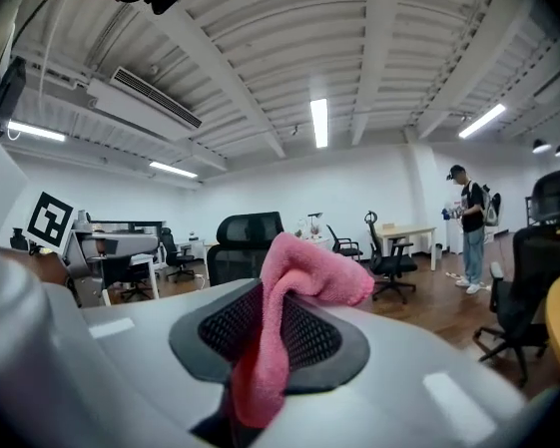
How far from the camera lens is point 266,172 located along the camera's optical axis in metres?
3.59

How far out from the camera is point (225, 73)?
1.06m

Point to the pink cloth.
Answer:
[272,314]

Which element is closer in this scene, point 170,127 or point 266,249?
point 266,249

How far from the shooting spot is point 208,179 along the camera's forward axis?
4056 mm

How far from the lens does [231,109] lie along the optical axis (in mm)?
1925

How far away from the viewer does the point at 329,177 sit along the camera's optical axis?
3.17 m

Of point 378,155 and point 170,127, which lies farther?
point 378,155

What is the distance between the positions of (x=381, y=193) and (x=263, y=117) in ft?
9.30

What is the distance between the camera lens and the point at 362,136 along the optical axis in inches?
112.29

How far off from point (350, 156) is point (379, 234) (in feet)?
6.08

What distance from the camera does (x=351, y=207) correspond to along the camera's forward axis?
309.0 centimetres

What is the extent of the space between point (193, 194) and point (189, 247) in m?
1.97

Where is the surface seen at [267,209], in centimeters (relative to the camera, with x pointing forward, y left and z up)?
(365.4, 31.8, 36.6)

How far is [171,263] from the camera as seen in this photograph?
8.839ft

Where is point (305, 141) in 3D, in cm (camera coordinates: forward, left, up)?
(318.8, -62.7, 193.2)

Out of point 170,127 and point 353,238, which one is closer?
point 170,127

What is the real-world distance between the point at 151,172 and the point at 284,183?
3275 millimetres
